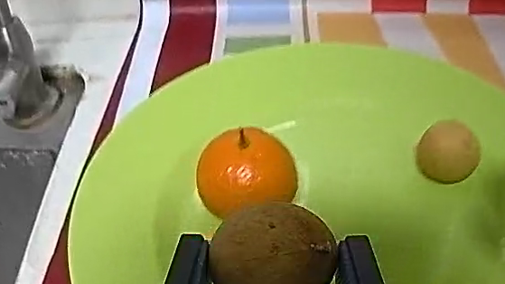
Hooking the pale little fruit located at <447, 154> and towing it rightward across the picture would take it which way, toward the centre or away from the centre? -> away from the centre
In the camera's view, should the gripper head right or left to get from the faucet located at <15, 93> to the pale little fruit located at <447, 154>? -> right
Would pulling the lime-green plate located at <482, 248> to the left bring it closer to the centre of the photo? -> yes
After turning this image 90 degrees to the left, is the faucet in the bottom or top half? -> bottom
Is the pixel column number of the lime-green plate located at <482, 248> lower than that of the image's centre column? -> no
